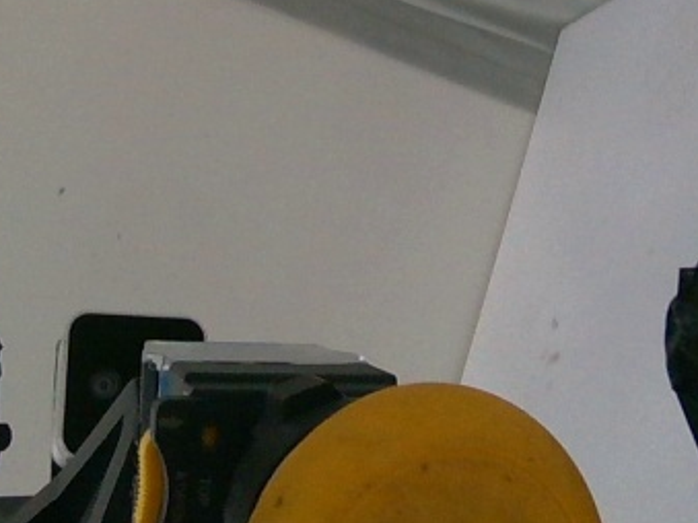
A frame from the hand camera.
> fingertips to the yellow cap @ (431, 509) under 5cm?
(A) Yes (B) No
A
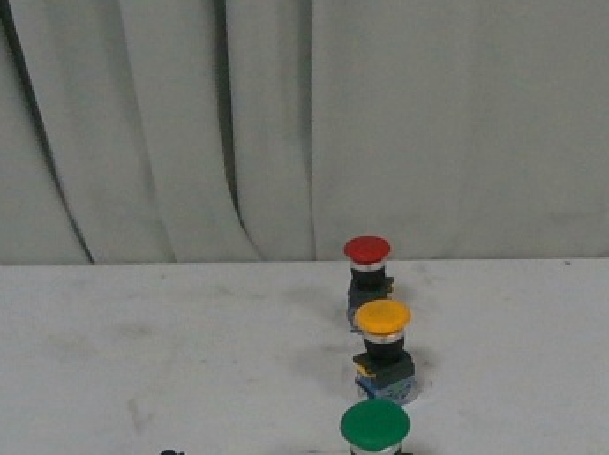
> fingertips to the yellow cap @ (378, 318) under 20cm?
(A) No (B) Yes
A
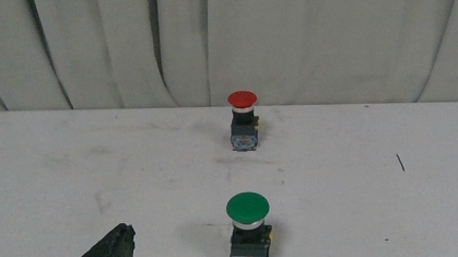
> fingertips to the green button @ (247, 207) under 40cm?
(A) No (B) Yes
B
